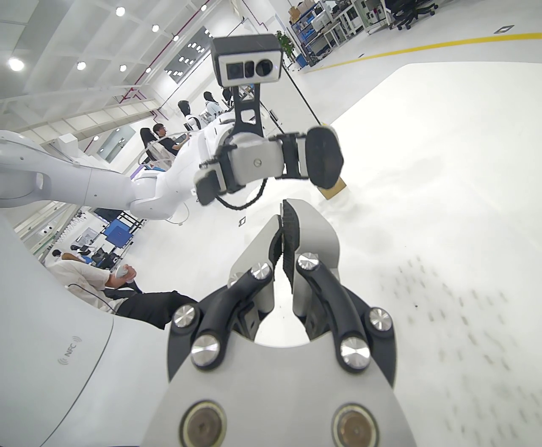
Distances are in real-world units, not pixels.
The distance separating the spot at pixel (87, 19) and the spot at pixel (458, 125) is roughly 5.33 m.
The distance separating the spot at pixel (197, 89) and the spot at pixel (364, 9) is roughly 4.33 m.
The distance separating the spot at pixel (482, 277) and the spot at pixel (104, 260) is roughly 4.98 m.
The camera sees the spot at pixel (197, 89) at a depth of 5.37 m.
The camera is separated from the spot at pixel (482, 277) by 0.16 m.
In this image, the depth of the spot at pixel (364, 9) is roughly 3.82 m.
